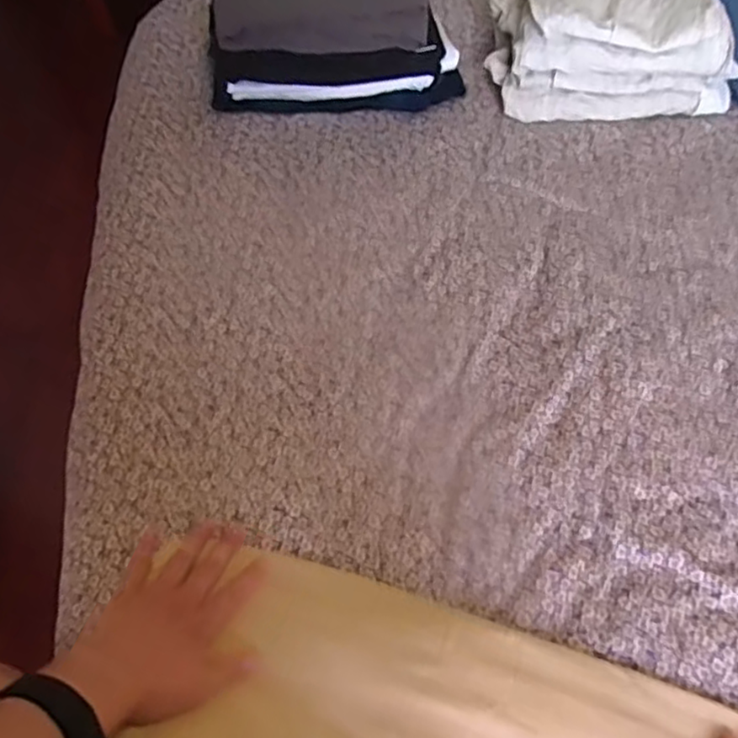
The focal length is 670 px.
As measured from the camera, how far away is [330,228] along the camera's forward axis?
2.422ft

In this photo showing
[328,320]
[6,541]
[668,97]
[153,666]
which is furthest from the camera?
[6,541]

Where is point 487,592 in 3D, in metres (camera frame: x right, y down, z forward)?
(0.095, 0.179, 0.539)

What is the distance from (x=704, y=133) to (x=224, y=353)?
642 mm

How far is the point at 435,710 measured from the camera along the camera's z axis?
0.482 m

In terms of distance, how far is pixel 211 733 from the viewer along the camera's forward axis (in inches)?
18.17

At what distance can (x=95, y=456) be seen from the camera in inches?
24.09

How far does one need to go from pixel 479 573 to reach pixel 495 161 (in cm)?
48.9

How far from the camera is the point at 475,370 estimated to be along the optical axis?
2.124 ft

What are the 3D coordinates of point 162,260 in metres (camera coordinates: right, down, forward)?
(-0.219, -0.115, 0.711)

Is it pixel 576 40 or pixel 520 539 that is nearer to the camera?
pixel 520 539

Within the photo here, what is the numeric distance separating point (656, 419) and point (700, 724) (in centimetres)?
25.0

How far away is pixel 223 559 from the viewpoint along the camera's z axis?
0.546 m

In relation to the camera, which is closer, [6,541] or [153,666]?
[153,666]

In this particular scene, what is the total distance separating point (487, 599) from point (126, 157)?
2.090ft

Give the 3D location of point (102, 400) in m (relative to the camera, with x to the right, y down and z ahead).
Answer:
(-0.254, 0.030, 0.636)

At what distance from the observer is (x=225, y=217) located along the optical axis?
29.13 inches

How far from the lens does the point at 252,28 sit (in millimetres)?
765

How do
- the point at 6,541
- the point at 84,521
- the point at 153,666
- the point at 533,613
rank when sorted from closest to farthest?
the point at 153,666
the point at 533,613
the point at 84,521
the point at 6,541

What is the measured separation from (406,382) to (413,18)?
424mm

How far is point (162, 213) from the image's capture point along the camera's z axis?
744 mm

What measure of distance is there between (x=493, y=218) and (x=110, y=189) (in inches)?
17.60
